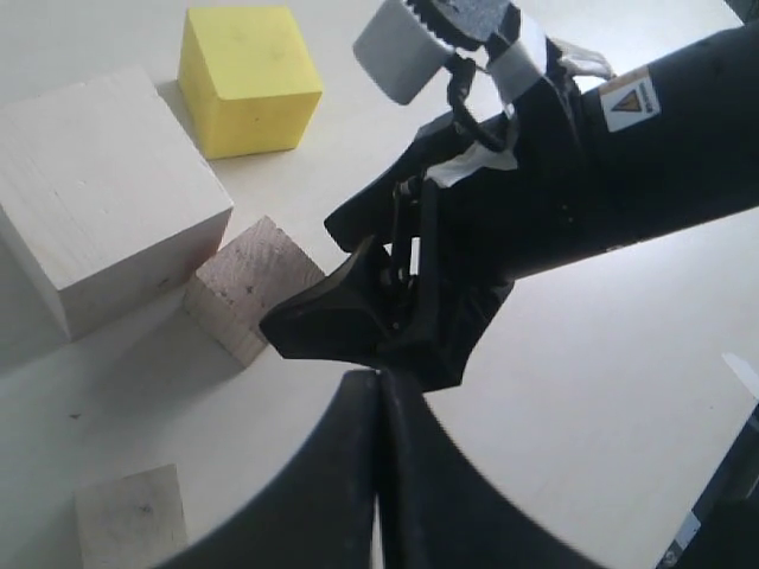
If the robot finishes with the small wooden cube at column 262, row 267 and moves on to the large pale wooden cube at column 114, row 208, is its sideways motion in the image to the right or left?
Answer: Left
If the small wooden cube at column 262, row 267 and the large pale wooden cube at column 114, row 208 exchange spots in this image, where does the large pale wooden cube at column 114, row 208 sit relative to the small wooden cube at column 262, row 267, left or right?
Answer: Right
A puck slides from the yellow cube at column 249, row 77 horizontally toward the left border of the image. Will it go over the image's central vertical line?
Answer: No
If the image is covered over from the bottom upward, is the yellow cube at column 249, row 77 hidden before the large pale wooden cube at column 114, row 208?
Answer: No
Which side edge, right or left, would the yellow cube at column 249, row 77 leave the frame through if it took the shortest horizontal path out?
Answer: Left
